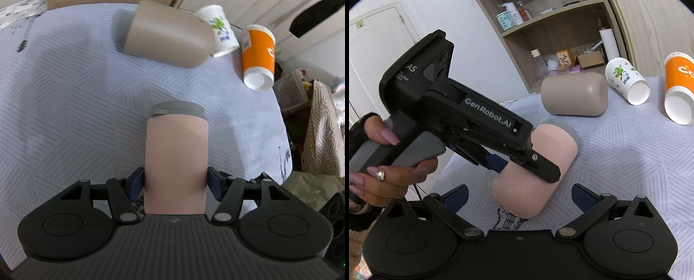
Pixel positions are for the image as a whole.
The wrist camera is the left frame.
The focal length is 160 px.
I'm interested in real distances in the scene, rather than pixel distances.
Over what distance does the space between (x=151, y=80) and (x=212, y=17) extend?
0.479 ft

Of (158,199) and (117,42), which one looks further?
(117,42)

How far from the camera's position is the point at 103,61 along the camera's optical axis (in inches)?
6.75

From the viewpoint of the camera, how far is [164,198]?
0.120 meters

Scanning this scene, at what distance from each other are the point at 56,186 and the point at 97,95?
0.108m

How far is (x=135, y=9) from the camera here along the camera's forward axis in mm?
211

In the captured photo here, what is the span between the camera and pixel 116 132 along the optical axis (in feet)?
0.538

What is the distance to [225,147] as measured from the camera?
0.224 meters

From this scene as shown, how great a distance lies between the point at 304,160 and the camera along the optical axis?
56.9cm

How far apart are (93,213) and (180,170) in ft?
0.250

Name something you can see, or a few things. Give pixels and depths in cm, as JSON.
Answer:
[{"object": "white floral paper cup", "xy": [219, 28], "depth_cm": 20.8}, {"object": "beige cup", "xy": [168, 36], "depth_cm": 15.2}, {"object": "pink cup", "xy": [175, 163], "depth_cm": 12.2}, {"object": "orange paper cup", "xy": [257, 56], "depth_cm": 24.6}, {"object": "white patterned tablecloth", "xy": [64, 97], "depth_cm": 14.4}]

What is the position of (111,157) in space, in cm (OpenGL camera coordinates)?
(-6.5, -2.5, -15.6)

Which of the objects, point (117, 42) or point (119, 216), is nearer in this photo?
point (119, 216)

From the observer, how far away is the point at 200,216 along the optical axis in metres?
0.061

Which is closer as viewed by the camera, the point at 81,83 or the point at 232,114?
the point at 81,83

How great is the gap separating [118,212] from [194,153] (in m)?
0.078

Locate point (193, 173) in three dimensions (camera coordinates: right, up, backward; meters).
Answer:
(0.015, -0.031, -0.124)

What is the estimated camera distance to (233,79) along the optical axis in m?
0.269
